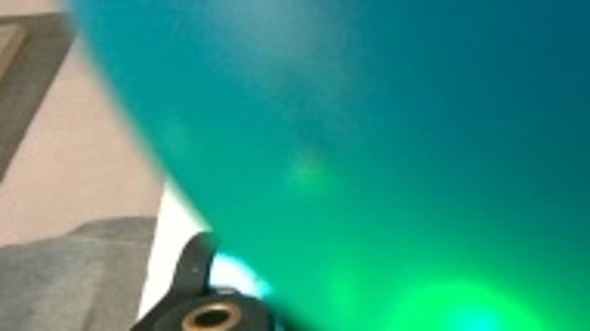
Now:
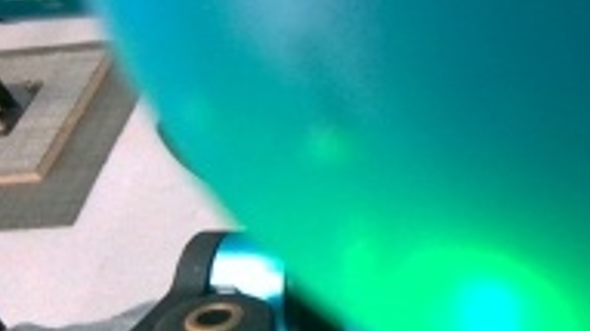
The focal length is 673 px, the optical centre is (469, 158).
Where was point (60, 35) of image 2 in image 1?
out of view
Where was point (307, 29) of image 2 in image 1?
moved
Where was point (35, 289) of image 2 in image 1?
out of view
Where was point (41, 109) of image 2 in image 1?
out of view
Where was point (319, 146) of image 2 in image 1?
moved
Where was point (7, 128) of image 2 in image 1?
out of view
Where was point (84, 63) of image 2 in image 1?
out of view
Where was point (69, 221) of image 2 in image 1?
out of view
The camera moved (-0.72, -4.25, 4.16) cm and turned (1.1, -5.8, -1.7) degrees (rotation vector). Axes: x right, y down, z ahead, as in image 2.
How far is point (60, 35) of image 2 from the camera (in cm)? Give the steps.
Match in image 1: out of view, so can't triangulate
Depth ≈ 151.0 cm
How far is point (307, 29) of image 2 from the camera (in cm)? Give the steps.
Match in image 1: it moved, so can't triangulate
Depth ≈ 5.5 cm
